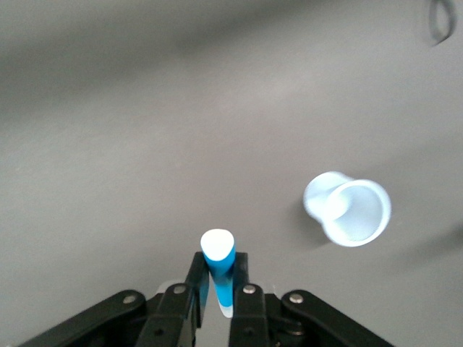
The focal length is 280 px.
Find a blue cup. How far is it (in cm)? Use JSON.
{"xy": [349, 210], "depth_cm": 45.8}
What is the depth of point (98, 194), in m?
0.435
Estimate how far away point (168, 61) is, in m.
0.415
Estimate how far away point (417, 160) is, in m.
0.470
